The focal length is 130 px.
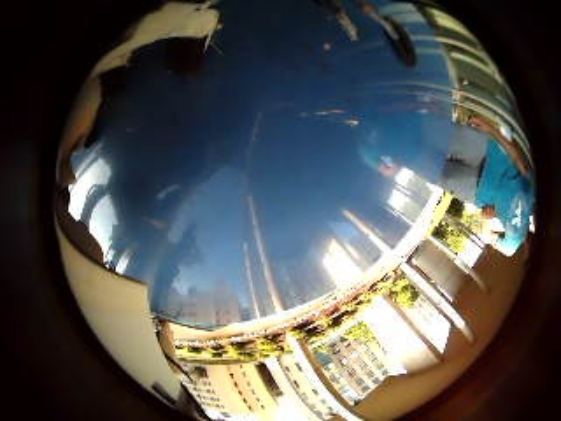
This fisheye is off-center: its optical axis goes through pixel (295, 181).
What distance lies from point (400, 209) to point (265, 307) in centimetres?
32.0

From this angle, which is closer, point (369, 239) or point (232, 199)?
point (232, 199)

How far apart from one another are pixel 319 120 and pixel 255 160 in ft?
0.162

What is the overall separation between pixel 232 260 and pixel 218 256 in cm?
1.3

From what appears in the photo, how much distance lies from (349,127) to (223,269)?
160mm

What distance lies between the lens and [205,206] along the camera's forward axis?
73 mm

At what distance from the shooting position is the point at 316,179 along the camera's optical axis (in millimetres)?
97

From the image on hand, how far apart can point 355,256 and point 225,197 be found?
235 millimetres

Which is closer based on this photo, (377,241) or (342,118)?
(342,118)

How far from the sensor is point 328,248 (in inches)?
6.11

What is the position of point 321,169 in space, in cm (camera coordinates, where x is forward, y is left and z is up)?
(9.5, -2.2, 2.0)

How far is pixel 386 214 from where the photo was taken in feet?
0.628

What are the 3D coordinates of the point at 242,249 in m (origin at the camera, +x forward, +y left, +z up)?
(0.100, 0.040, -0.044)

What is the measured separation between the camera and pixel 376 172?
127mm

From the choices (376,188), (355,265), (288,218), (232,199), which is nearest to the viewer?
(232,199)

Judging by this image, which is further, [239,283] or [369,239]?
[369,239]

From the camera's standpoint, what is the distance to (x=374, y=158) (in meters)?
0.116

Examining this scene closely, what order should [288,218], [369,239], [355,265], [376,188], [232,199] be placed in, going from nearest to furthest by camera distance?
[232,199] < [288,218] < [376,188] < [369,239] < [355,265]

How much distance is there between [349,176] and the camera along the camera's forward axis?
4.37 inches

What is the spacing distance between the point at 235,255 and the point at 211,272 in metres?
0.034

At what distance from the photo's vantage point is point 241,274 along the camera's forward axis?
114mm

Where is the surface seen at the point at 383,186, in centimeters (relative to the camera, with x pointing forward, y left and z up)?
(14.7, -11.7, 1.2)

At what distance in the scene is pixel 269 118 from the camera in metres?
0.066
